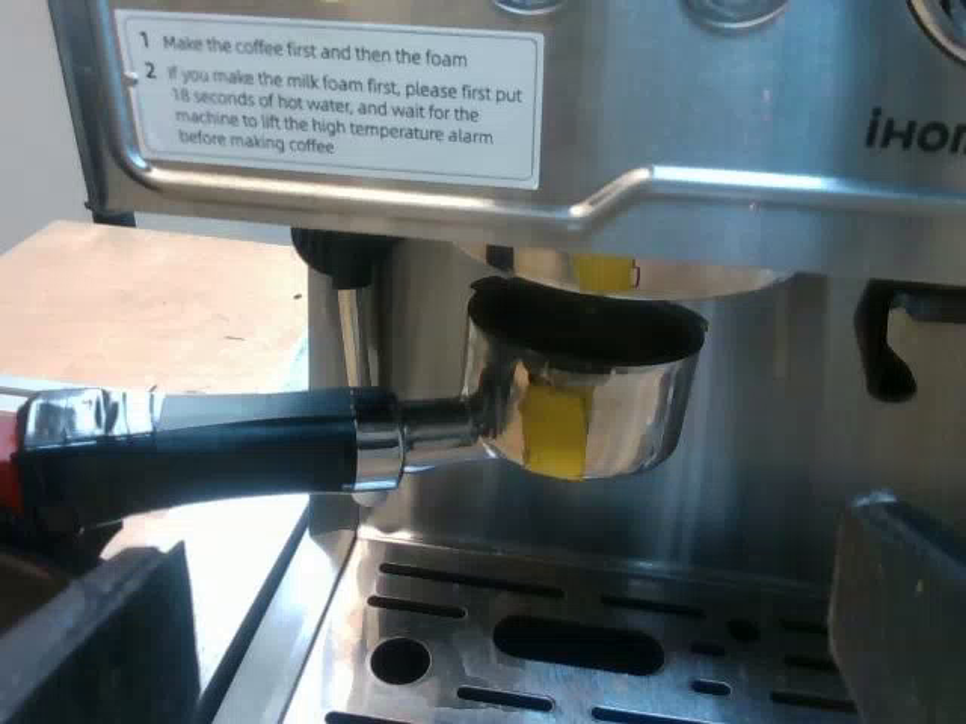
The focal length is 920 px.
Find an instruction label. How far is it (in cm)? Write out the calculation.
Position in the image: (350, 98)
Opposite edges: (130, 87), (540, 111)
Size in pixels = sqrt((540 - 130)**2 + (111 - 87)**2) = 411 px
True size ~ 7.0 cm
Depth = focal length * true size / size in pixels = 920 * 7.0 / 411 = 15.7 cm
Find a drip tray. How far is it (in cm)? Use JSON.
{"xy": [438, 634], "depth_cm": 30.5}
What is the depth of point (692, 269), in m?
0.178
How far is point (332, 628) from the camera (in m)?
0.307
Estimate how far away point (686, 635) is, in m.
0.308
